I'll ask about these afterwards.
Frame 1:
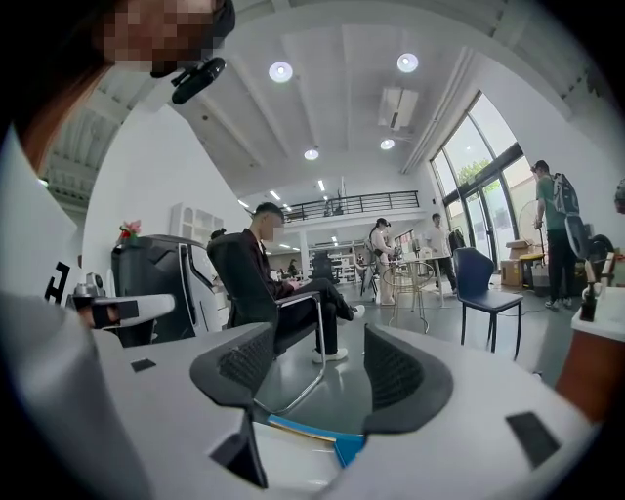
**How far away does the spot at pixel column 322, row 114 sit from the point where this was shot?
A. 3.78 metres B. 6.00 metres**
A

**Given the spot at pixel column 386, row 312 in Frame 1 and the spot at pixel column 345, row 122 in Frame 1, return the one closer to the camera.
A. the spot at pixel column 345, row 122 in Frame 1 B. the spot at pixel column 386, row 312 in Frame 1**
B

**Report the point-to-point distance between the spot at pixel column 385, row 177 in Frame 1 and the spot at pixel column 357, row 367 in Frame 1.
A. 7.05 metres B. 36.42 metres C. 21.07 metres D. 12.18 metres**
A

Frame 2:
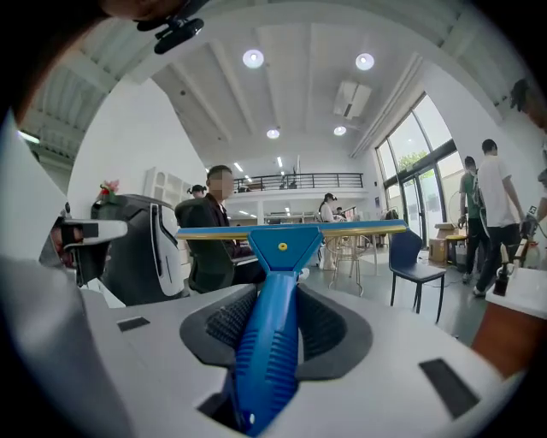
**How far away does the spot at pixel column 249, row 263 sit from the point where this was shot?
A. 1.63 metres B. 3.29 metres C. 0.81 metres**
C

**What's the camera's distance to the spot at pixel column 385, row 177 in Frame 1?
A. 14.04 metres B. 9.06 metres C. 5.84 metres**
C

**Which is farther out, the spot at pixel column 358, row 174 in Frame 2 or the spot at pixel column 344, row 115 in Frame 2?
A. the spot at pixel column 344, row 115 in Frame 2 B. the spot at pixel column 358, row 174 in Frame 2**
B

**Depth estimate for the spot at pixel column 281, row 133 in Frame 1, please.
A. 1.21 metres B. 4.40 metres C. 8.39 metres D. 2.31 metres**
B

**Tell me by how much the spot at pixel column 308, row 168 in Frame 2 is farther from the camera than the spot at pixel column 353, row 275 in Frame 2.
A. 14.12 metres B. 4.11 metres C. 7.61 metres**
B

